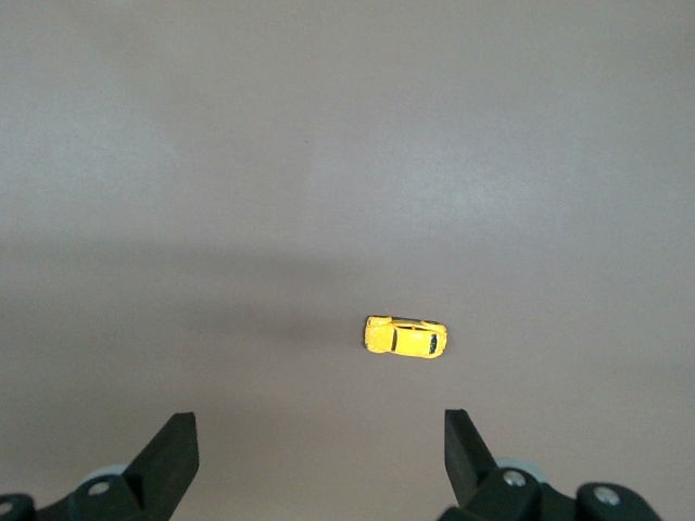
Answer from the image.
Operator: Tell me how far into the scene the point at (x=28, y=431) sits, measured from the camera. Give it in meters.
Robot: approximately 0.620 meters
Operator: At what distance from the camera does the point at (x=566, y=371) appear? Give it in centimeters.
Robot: approximately 56.1 centimeters
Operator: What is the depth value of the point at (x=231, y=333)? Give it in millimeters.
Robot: approximately 587 millimeters
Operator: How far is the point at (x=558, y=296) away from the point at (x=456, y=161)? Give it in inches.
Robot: approximately 8.8 inches
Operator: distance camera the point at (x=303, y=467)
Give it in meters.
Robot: approximately 0.599 meters
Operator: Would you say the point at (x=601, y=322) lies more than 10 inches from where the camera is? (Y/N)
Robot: Y
